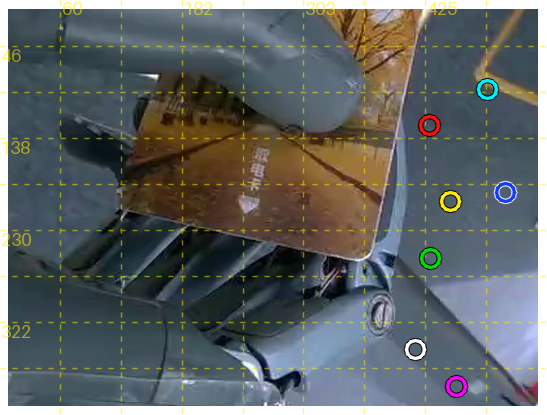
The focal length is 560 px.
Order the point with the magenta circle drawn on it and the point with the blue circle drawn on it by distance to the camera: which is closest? point with the magenta circle drawn on it
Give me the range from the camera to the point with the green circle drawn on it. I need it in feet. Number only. 9.0
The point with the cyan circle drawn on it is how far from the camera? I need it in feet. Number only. 6.7
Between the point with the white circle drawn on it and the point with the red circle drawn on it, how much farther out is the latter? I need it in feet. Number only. 2.5
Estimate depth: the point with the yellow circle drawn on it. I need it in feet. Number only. 8.1
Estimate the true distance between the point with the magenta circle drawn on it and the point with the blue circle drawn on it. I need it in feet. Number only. 5.9
